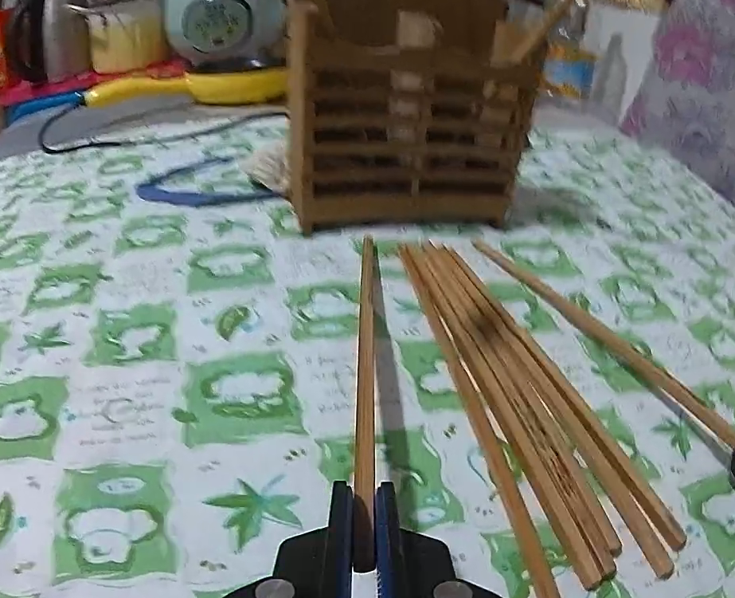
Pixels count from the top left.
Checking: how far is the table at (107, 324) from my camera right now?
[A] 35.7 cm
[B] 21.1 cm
B
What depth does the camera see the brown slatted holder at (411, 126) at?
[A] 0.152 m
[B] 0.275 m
B
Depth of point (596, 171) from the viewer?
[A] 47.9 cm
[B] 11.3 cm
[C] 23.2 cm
A
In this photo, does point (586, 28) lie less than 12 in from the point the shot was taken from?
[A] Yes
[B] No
B
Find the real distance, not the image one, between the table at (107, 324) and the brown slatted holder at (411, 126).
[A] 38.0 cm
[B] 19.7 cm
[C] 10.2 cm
B
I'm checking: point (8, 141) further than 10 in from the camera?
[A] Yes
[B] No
A
